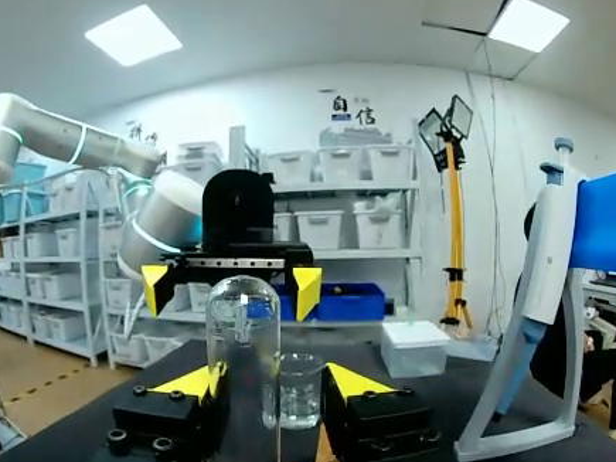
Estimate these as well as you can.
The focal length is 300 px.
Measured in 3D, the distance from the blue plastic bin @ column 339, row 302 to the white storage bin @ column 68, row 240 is 89.5 inches.
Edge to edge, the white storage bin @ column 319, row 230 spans 9.8 inches.
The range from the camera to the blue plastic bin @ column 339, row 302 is 66.9 inches.
